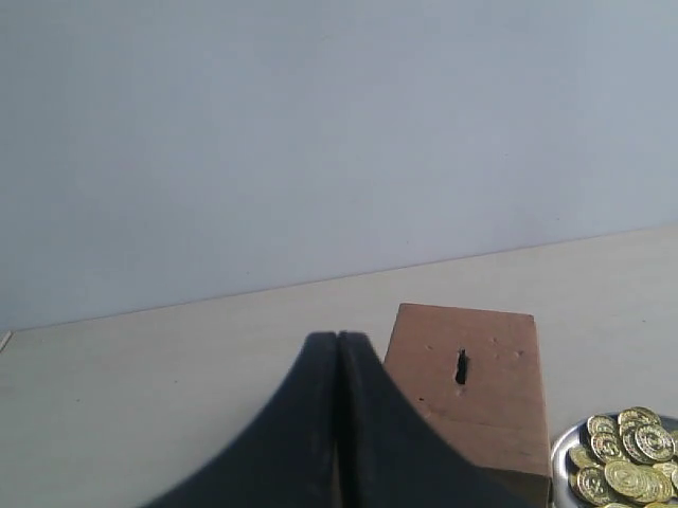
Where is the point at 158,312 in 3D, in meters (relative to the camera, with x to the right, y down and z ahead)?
(-0.267, 0.123, 0.782)

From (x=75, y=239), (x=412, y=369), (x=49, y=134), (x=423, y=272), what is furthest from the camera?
(x=423, y=272)

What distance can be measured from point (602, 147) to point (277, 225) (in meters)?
0.49

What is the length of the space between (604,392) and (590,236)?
1.221 ft

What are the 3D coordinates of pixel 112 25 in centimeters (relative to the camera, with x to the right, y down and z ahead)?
(-24.9, -22.8, 58.6)

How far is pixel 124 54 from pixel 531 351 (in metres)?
0.54

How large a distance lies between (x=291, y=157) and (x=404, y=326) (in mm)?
298

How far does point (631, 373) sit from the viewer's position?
582 mm

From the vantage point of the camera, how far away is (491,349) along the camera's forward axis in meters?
0.47

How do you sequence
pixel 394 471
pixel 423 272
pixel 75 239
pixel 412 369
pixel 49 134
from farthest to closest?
pixel 423 272 > pixel 75 239 > pixel 49 134 > pixel 412 369 > pixel 394 471

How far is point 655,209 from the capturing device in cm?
86.1

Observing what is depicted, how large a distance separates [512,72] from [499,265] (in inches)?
11.46

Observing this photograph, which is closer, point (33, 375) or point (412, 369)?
point (412, 369)

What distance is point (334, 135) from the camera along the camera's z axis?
2.290 feet

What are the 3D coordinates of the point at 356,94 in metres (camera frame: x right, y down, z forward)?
(0.025, -0.175, 0.672)

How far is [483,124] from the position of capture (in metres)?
0.73

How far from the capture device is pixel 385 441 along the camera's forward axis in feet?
0.24

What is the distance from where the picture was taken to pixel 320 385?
0.297ft

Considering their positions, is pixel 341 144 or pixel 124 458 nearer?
pixel 124 458

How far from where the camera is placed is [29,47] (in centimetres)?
58.2

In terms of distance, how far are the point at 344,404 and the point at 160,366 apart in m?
0.63

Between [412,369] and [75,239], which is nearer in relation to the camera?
[412,369]

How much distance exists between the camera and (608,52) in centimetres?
70.3
